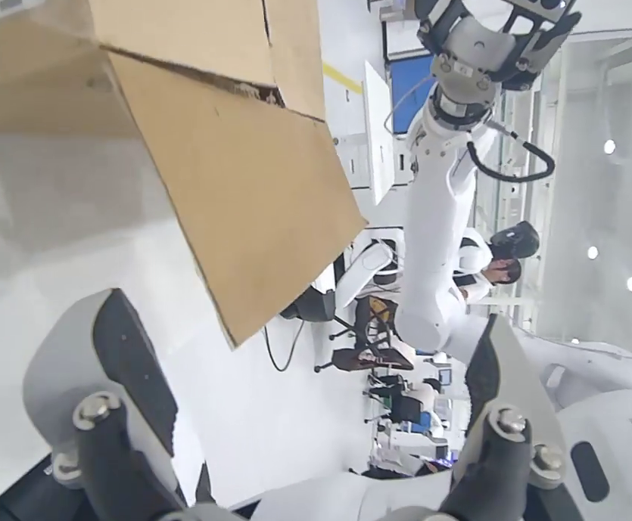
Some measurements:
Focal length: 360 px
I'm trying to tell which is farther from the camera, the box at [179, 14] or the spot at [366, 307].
It's the spot at [366, 307].
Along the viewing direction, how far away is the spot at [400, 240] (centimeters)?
205.3 cm or so.
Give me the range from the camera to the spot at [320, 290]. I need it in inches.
That's 78.6 in.
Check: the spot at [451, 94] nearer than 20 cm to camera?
no
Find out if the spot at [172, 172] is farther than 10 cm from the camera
yes
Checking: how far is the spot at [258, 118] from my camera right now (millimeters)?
242 mm from the camera.
